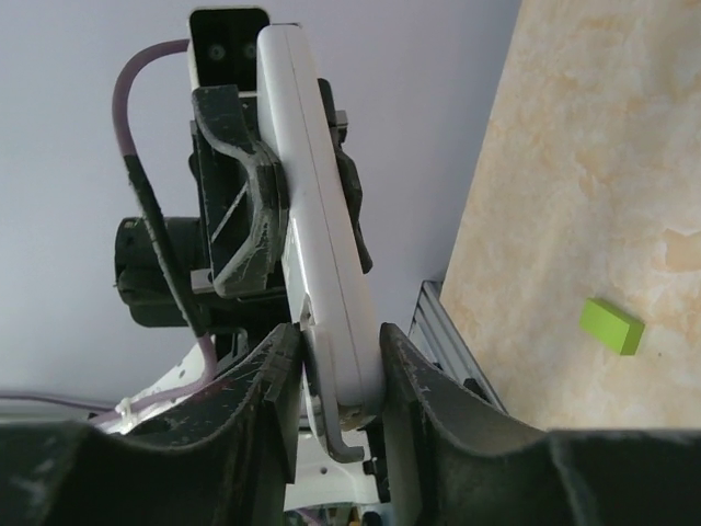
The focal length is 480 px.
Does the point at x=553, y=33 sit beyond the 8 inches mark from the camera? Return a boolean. True
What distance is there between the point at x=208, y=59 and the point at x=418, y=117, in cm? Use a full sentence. The distance from the point at x=208, y=59 to the point at x=418, y=117 is 42.6 centimeters.
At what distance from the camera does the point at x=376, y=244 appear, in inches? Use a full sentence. Seen from the camera, the point at x=376, y=244 lies at a depth of 28.1 inches.
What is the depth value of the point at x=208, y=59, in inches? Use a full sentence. From the viewpoint of this photo, the point at x=208, y=59 is 9.6 inches away.
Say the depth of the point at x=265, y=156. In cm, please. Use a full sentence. Along the camera's viewing axis, the point at x=265, y=156 is 14.6 centimeters out.
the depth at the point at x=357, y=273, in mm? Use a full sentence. From the viewpoint of this photo, the point at x=357, y=273 is 123 millimeters away.
